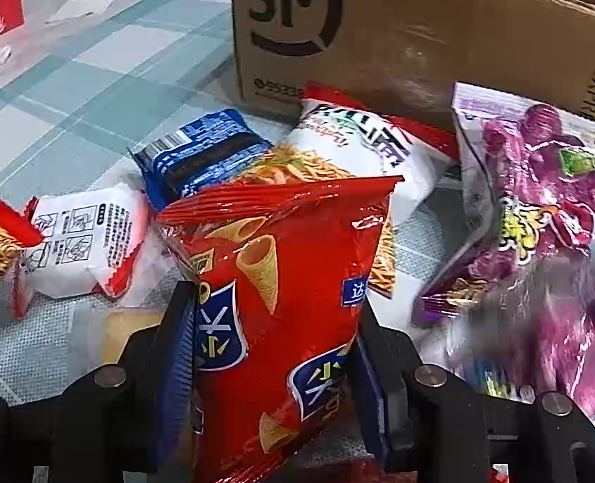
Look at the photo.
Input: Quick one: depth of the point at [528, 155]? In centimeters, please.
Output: 15.4
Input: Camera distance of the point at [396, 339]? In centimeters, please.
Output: 9.8
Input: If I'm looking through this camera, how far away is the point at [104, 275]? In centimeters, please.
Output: 16.6
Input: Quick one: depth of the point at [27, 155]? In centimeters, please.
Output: 22.7
